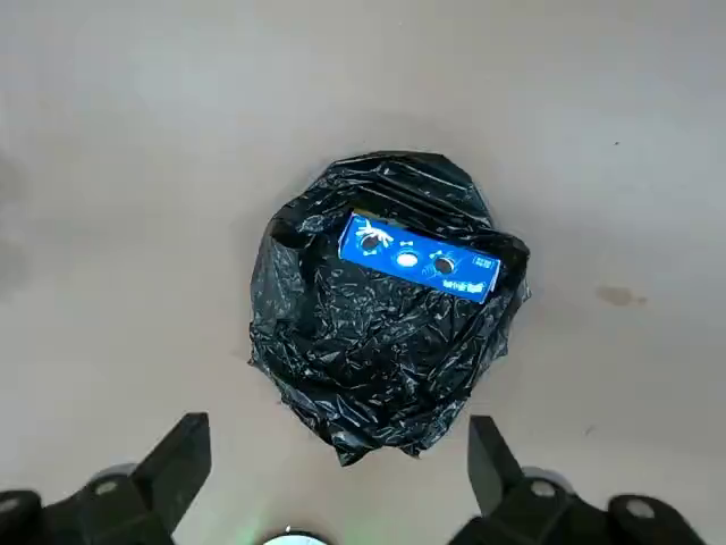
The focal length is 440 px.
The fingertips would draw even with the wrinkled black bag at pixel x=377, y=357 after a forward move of 42 cm.
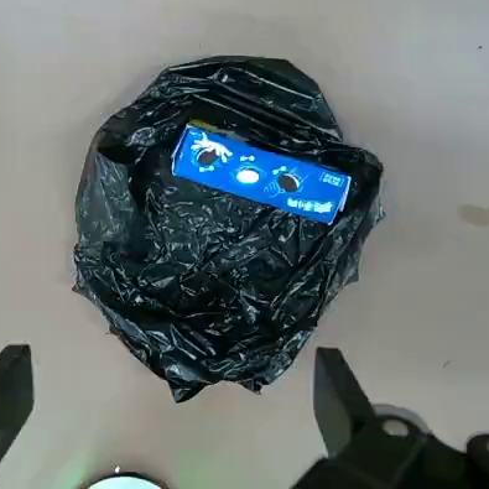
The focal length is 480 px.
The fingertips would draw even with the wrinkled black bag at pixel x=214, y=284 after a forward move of 41 cm.
